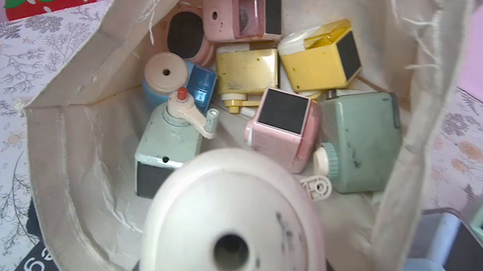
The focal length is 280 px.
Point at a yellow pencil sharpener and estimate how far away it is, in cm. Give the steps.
Pixel: (318, 53)
Edge pixels: (285, 69), (356, 50)
Size in pixels = √((356 − 285)² + (69 − 50)²) = 73 px
Actual size ≈ 7.9 cm
Depth = focal length × actual size / size in pixels = 280 × 7.9 / 73 = 30.3 cm
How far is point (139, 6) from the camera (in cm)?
17.2
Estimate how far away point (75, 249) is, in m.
0.21
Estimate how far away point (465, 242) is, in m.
0.20
